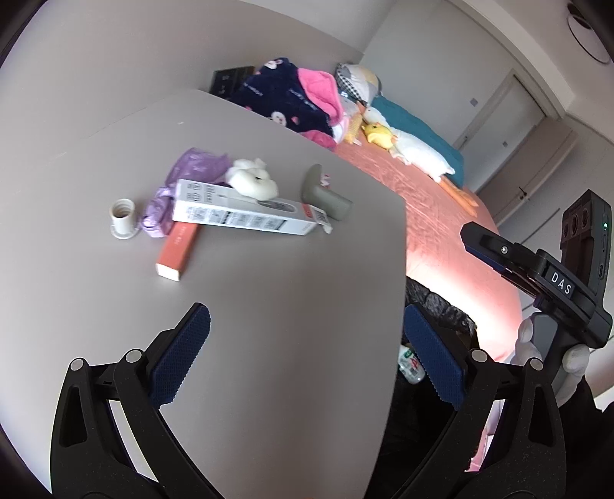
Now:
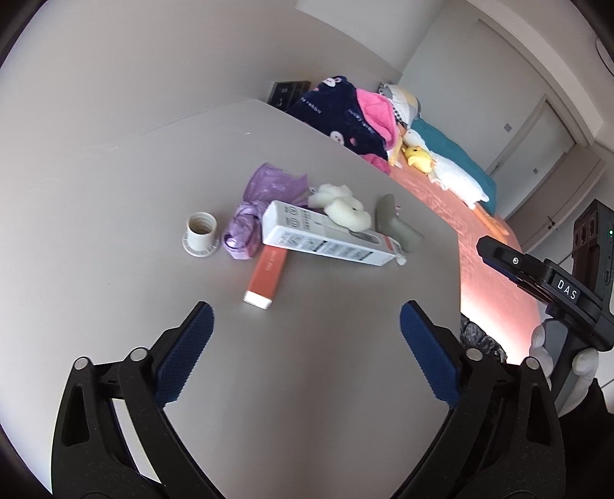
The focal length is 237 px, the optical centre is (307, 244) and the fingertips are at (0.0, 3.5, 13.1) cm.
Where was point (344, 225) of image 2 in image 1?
[249, 195]
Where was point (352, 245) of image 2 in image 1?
[260, 214]
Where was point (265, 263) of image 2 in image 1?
[174, 238]
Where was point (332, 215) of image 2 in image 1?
[235, 186]
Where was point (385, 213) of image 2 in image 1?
[309, 183]
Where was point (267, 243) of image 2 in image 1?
[176, 219]
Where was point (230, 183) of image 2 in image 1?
[153, 170]
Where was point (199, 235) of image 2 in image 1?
[120, 219]
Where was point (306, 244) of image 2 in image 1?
[212, 217]
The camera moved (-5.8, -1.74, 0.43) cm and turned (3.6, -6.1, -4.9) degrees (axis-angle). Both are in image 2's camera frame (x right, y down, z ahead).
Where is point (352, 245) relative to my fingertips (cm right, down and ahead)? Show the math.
In image 1: (260, 214)
Lens distortion: small
Without the rotation = (260, 214) rotated by (-3.6, 6.1, 4.9) degrees = (288, 227)
Parallax in x = 288 - 352 = -64 px
Pixels from centre = 288 - 307 = -19 px
Depth = (focal length * move right - pixels from centre * move ahead) / parallax = (237 * (-5.8) - (-19) * 0.43) / (-64) = (-1374.6 - (-8.17)) / (-64) = -1366.43 / (-64) = 21.4 cm
Right of the camera = (x - centre x) * depth / focal length = (352 - 307) * 21.4 / 237 = 4.1 cm
Down from the camera = (y - centre y) * depth / focal length = (245 - 244) * 21.4 / 237 = 0.1 cm
From the fingertips = (right, down, depth) - fingertips = (4.1, 0.1, 21.4) - (0.0, 3.5, 13.1) = (4.1, -3.4, 8.3) cm
Would closing now pinch that exact spot? no
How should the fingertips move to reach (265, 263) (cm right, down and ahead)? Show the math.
In image 1: (174, 238)
Lens distortion: too large to triangulate
Estimated depth ≈ 18.0 cm
Right of the camera = (x - centre x) * depth / focal length = (265 - 307) * 18.0 / 237 = -3.2 cm
Down from the camera = (y - centre y) * depth / focal length = (263 - 244) * 18.0 / 237 = 1.4 cm
From the fingertips = (right, down, depth) - fingertips = (-3.2, 1.4, 18.0) - (0.0, 3.5, 13.1) = (-3.2, -2.1, 4.9) cm
Would closing now pinch that exact spot? no
